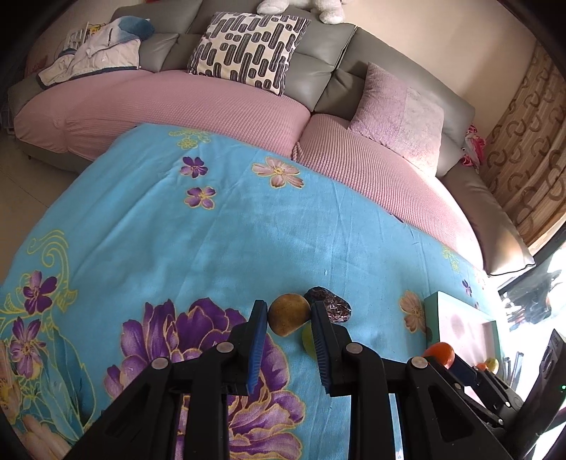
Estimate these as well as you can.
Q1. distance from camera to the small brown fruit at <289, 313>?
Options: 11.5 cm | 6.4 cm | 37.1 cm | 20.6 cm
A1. 11.5 cm

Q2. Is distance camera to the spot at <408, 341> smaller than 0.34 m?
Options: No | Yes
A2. Yes

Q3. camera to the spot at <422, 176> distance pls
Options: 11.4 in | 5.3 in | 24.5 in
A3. 24.5 in

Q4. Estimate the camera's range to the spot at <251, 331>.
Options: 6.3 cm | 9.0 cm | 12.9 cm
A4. 9.0 cm

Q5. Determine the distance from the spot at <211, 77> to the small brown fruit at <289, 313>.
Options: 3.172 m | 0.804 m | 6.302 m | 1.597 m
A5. 0.804 m

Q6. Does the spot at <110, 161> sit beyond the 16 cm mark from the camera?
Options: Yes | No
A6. Yes

